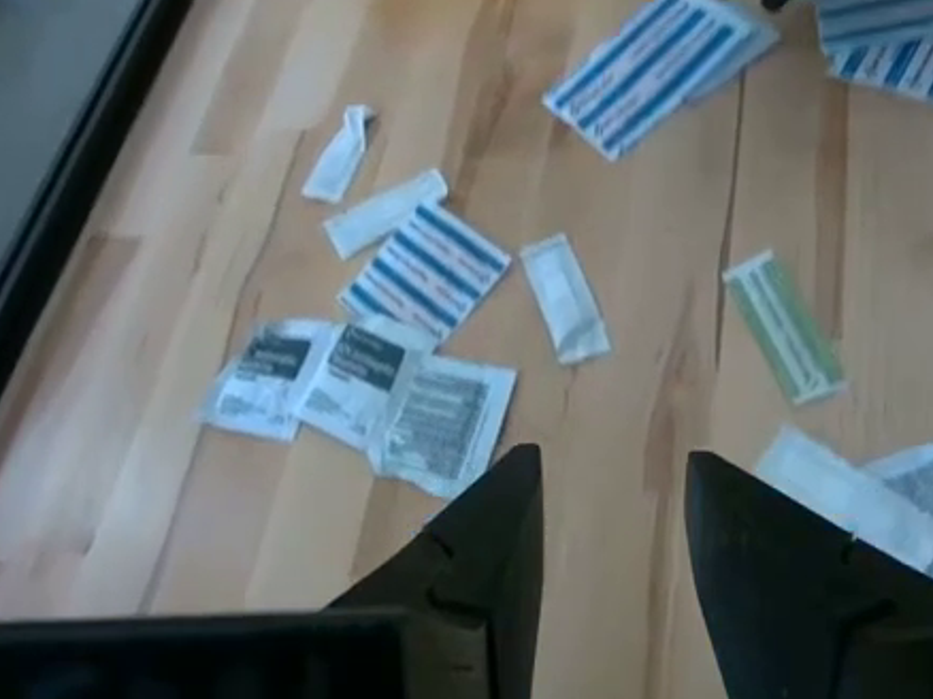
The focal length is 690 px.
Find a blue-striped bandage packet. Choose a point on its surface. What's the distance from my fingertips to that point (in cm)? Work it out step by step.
Where the fingertips would meet: pixel (621, 478), depth ≈ 11.0 cm
Blue-striped bandage packet: pixel (435, 267), depth ≈ 31.0 cm
Ahead = object depth − fingertip depth = 31.0 − 11.0 = 20.0 cm
Right of the fingertips ≈ -6.5 cm
Down from the fingertips ≈ -6.0 cm
Total distance = √(ahead² + right² + down²) = √(20.0² + (-6.5)² + (-6.0)²) = 21.9 cm
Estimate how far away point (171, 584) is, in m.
0.283
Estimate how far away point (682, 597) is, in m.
0.230
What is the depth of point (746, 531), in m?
0.080
